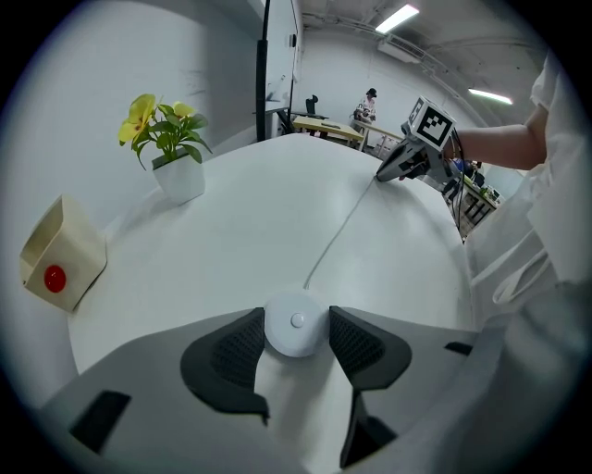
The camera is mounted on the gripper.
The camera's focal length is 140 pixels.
**Which has the larger depth value, the small round white tape measure at (297, 322) or the spot at pixel (405, 193)?**
spot at pixel (405, 193)

**Tell me the distance between the camera and the spot at pixel (316, 336). (Unit: centimetres)**
8.5

**the depth at the spot at pixel (289, 293) (centimetres)?**
10.1

**Estimate how far the small round white tape measure at (297, 322) lies from the spot at pixel (405, 193) in the physical scene. (Unit: centimetres)**
35.4

**Pick the farther one: the spot at pixel (263, 293) or the spot at pixel (273, 129).**
spot at pixel (273, 129)

